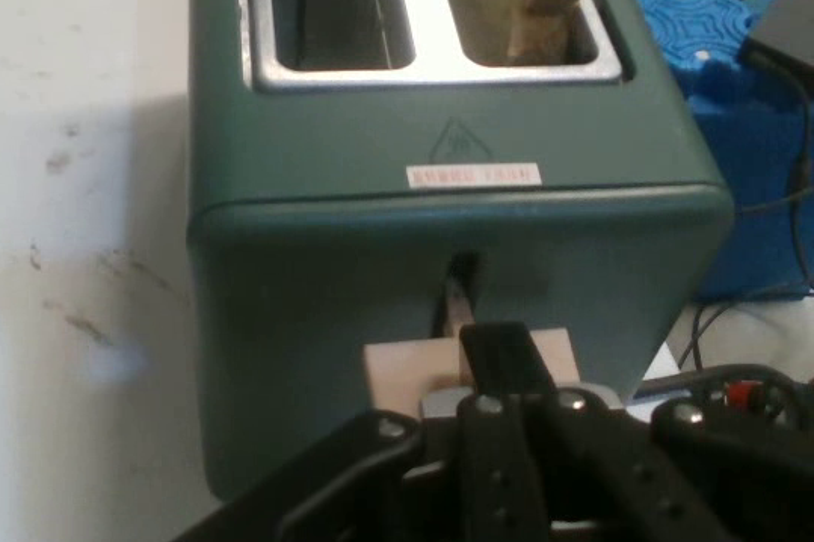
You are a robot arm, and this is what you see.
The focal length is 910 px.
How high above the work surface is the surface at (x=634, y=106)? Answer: 6.2 in
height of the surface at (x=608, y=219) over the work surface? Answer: 6.0 in
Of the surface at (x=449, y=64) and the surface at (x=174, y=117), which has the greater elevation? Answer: The surface at (x=449, y=64)
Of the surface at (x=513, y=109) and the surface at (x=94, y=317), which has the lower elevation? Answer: The surface at (x=94, y=317)
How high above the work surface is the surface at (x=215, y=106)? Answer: 6.1 in
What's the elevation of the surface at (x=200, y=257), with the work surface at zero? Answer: 5.6 in
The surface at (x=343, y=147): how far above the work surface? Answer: 6.2 in
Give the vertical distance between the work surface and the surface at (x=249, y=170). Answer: 6.1 in
